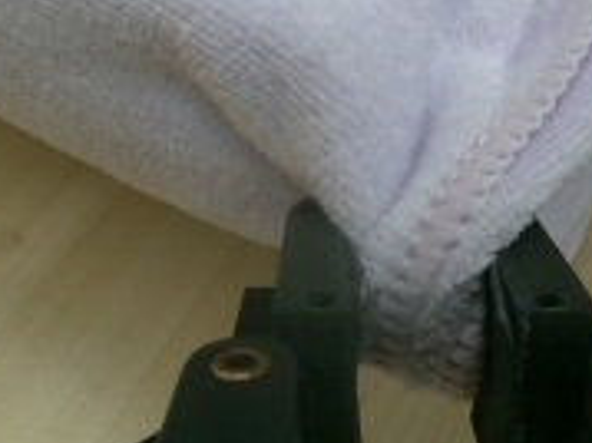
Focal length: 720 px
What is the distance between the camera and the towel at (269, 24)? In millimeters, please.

Along the camera's viewing axis, the towel at (269, 24) is 94 millimeters out.

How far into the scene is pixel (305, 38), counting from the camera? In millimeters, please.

Seen from the camera, pixel (305, 38) lies at a depth of 94 millimeters.

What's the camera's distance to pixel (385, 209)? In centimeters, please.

Seen from the camera, pixel (385, 209) lies at a depth of 9.4 centimeters.

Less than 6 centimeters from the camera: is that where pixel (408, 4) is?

No

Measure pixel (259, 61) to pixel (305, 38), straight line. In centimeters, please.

The actual distance between pixel (259, 61) and pixel (305, 38) is close to 0.7 centimeters.

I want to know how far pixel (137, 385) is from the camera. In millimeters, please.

In this image, the depth of pixel (137, 385) is roughly 155 millimeters.

